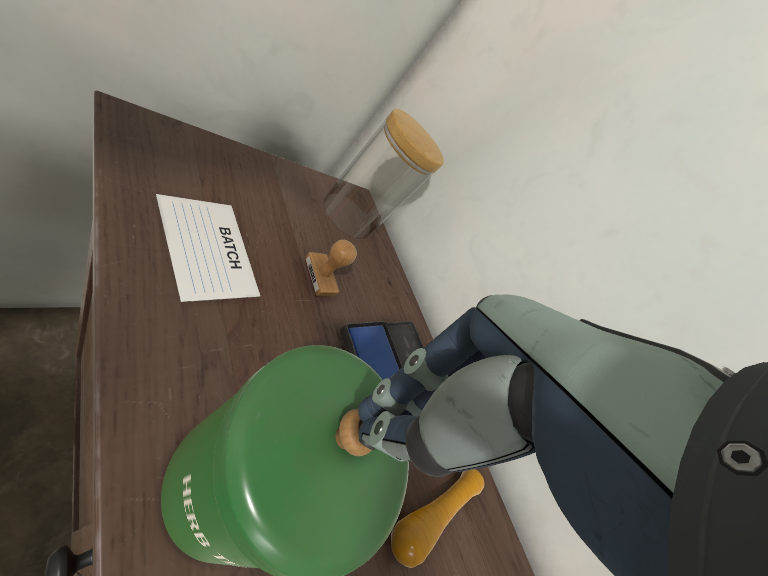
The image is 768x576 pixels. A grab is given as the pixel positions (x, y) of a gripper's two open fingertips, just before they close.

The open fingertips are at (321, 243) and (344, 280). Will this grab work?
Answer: Yes

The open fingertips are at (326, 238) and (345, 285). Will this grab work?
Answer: Yes

